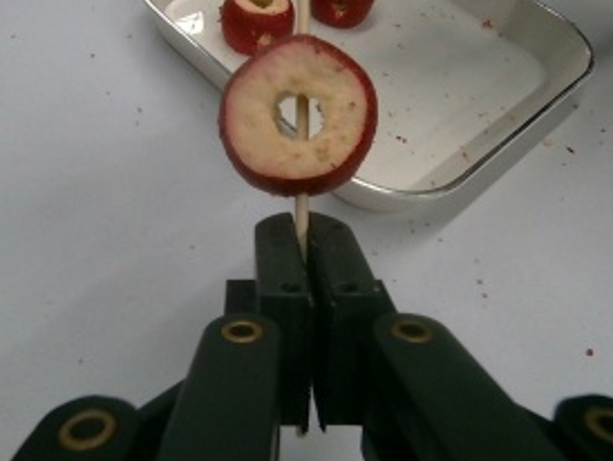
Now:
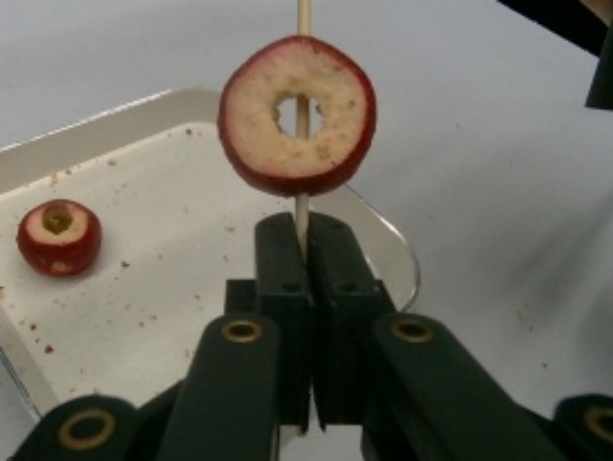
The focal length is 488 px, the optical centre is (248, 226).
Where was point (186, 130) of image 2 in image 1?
out of view
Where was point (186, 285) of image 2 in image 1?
[372, 66]
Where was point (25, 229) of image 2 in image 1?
[234, 4]
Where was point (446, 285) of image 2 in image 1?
[600, 76]
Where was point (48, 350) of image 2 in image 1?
hidden
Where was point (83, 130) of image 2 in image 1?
out of view
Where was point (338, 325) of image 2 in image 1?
on the gripper
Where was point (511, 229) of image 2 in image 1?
out of view
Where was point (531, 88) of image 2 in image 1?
out of view
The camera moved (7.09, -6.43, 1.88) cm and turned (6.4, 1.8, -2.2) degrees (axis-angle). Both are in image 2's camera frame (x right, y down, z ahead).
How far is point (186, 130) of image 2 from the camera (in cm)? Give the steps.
In image 1: out of view, so can't triangulate
Estimated depth ≈ 24.5 cm
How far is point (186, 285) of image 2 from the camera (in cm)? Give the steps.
In image 1: (372, 66)
Lens distortion: small
Without the rotation = (372, 66) rotated by (-6.4, -1.8, 2.2) degrees = (357, 130)
Disparity in x = 357 − 186 = 171 px
Pixels from centre = 357 − 248 = 109 px
Depth = (focal length × move right − pixels from centre × move ahead) / disparity = (488 × 7.09 − 109 × 1.88) / 171 = (3459.92 − 204.92) / 171 = 3255 / 171 = 19.0 cm
